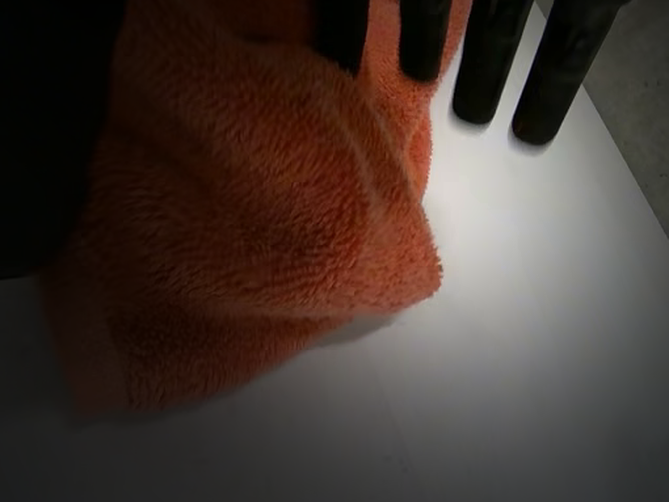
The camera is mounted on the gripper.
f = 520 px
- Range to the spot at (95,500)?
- Approx. 10.9 cm
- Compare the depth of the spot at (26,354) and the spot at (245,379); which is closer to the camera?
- The spot at (26,354)
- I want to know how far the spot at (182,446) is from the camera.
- Approx. 12.4 cm
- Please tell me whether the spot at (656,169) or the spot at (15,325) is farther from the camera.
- The spot at (656,169)
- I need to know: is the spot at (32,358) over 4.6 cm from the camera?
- Yes
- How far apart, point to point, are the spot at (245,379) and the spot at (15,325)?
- Approx. 5.6 cm
